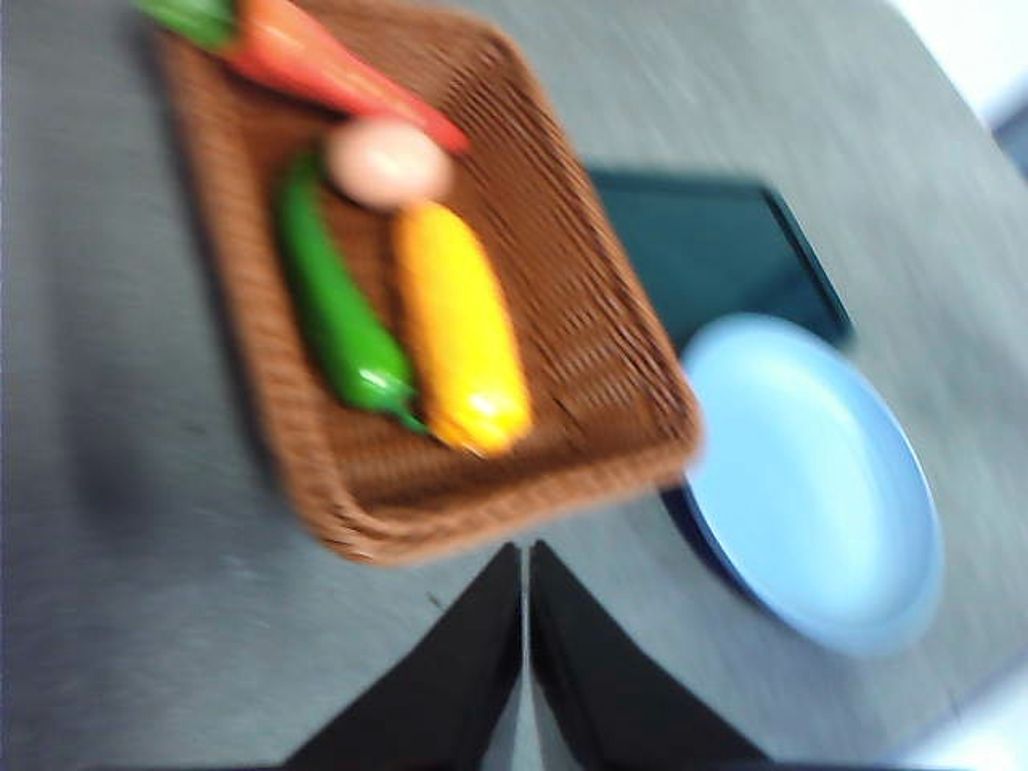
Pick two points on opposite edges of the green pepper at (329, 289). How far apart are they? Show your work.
Actual span ≈ 11.8 cm
Endpoints: (281, 186), (387, 414)
Span in pixels = √((387 − 281)² + (414 − 186)²) = 251 px
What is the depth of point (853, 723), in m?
0.39
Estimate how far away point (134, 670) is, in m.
0.25
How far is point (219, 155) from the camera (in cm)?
29.3
